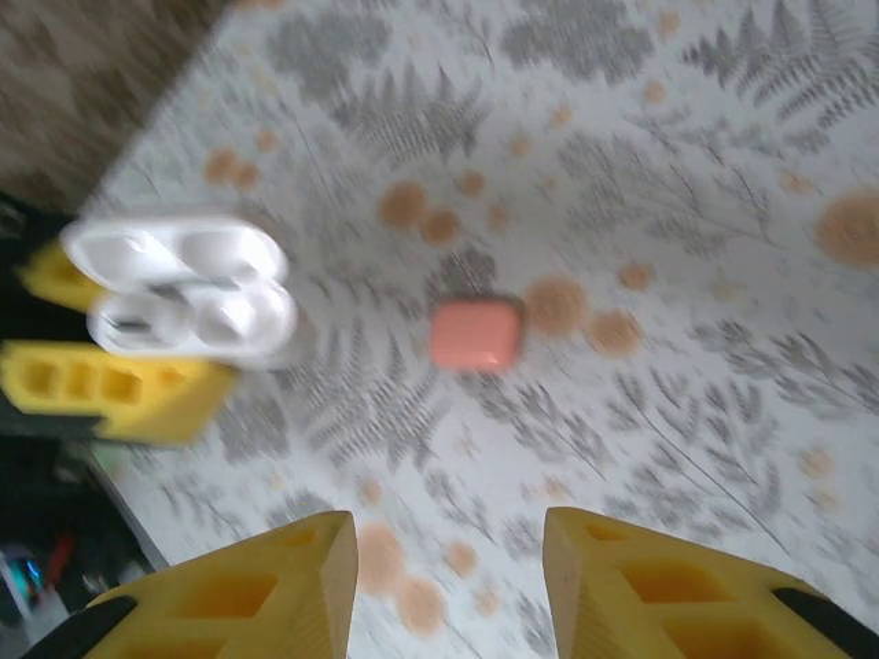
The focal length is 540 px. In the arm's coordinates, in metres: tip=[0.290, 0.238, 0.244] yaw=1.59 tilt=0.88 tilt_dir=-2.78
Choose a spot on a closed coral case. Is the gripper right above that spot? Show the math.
Closed coral case: pixel (474, 335)
Going straight down, the gripper lands at: (606, 536)
Gap right in the picture ≈ -0.063 m
Gap up in the picture ≈ 0.118 m
Picture right, in the arm's axes = (cos(yaw), sin(yaw)) = (cos(1.59), sin(1.59)) = (-0.019, 1.000)
Picture up, in the arm's axes = (-sin(yaw), cos(yaw)) = (-1.000, -0.019)
Move = gap right * picture right + gap up * picture up = -0.063 * (-0.019, 1.000) + 0.118 * (-1.000, -0.019) = (-0.117, -0.065) m
New position = tip + move = (0.290, 0.238) + (-0.117, -0.065) = (0.173, 0.173) m
Length of the move = sqrt((-0.117)^2 + (-0.065)^2) = 0.134 m
Lined up (within 0.02 m)? 0.134 >= 0.02, so no
